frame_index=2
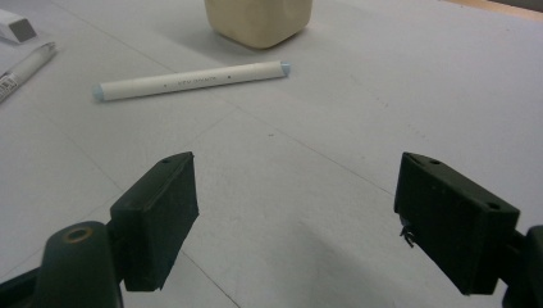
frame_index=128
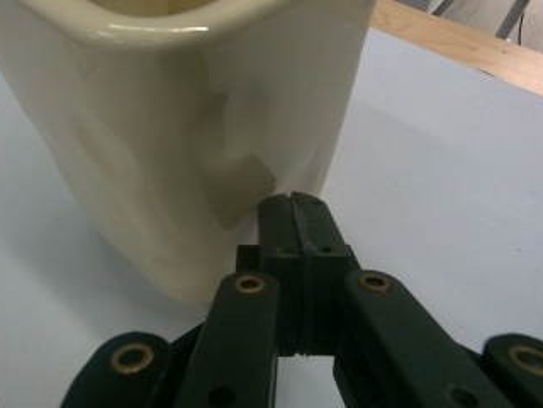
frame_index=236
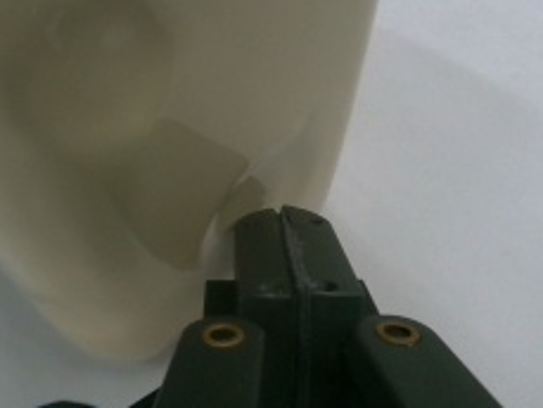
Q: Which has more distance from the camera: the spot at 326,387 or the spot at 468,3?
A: The spot at 468,3.
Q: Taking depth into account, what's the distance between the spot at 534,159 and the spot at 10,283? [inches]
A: 6.2 inches.
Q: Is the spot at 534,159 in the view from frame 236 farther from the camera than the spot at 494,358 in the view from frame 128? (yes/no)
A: Yes.
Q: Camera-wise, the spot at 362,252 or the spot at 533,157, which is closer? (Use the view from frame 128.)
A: The spot at 362,252.
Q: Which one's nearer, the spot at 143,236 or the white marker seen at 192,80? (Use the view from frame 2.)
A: The spot at 143,236.
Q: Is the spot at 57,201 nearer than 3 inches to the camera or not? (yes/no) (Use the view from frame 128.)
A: No.
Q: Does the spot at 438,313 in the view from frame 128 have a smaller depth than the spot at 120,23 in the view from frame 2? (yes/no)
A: Yes.
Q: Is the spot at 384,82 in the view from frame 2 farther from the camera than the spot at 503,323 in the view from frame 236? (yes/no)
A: Yes.
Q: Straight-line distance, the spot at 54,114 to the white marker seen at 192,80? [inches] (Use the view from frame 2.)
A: 3.9 inches.
